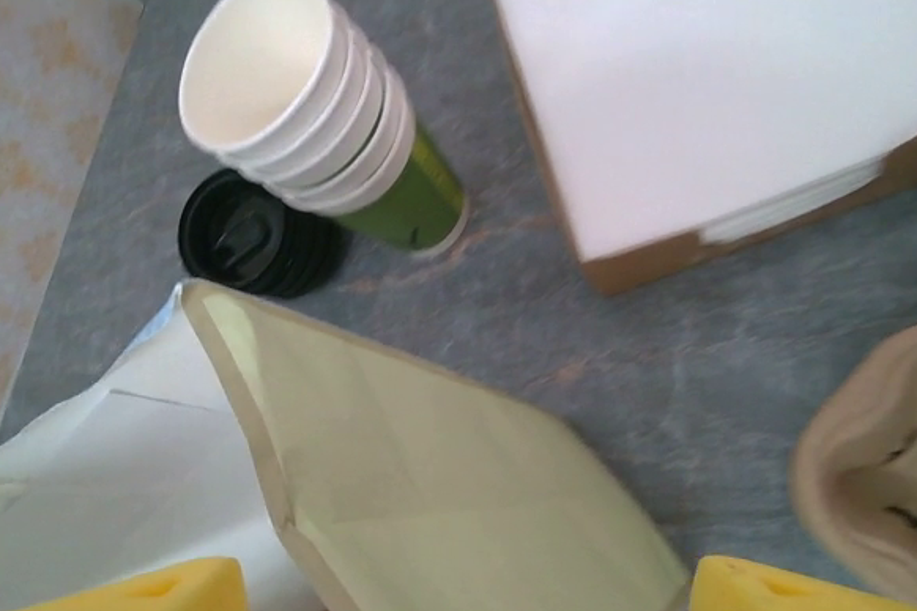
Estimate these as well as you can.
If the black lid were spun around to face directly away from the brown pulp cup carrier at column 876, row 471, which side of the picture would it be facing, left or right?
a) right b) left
b) left

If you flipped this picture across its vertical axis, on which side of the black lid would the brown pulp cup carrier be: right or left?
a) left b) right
a) left

